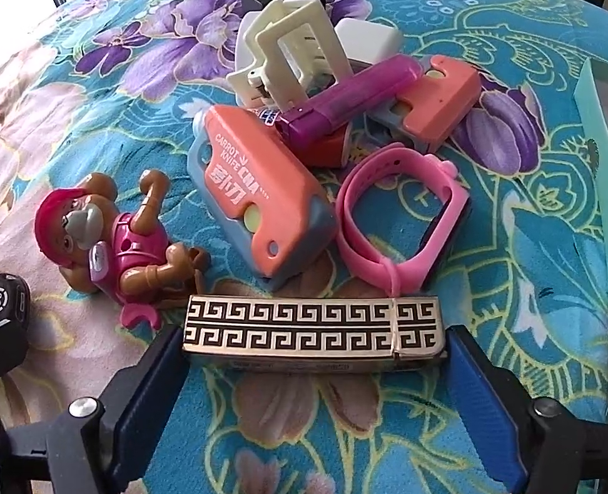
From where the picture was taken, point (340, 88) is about 6.1 in away.
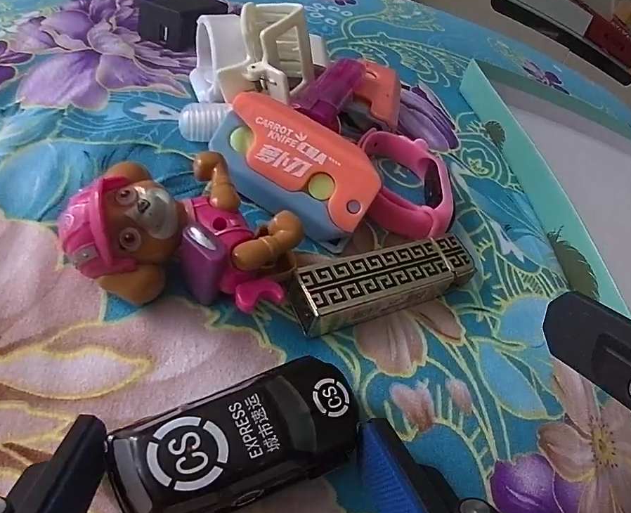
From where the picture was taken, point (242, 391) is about 4.0 in away.
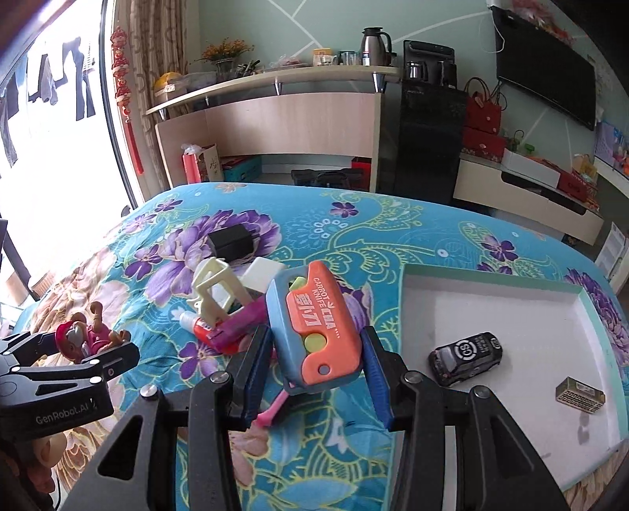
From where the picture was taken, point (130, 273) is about 10.7 in away.
